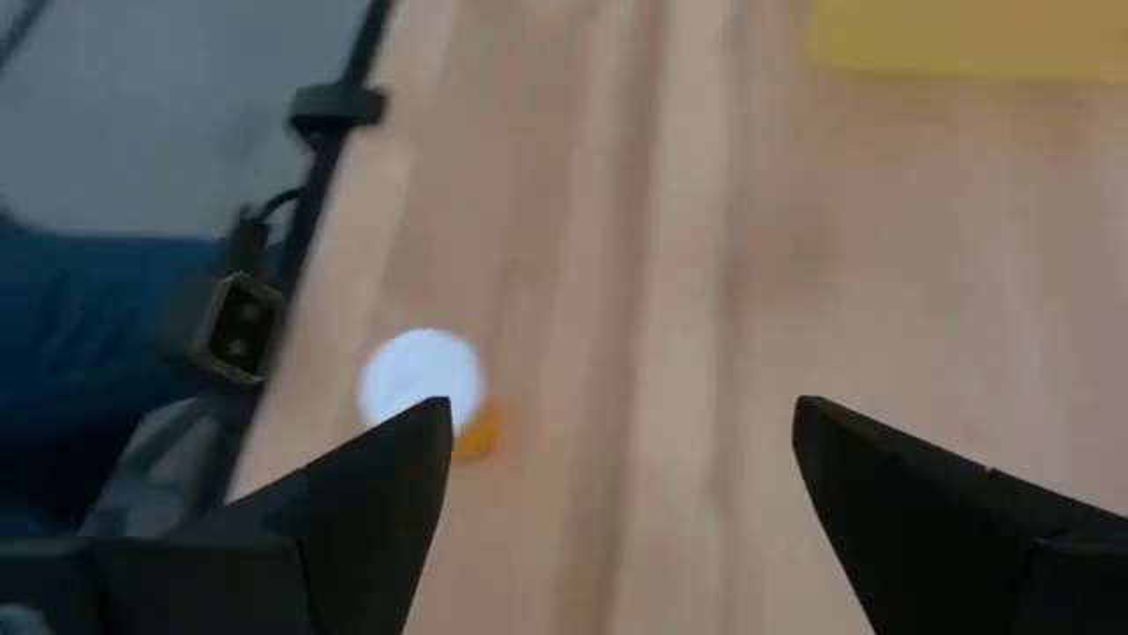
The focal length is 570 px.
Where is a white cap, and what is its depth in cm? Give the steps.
Position in the image: (420, 367)
Opposite edges: (362, 373), (483, 386)
Apparent size = √((483 − 362)² + (386 − 373)²) = 122 px
Physical size ≈ 4.6 cm
Depth = focal length × physical size ÷ apparent size = 570 × 4.6 ÷ 122 = 21.5 cm
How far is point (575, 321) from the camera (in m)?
0.29
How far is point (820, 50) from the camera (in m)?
0.33
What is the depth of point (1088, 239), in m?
0.28
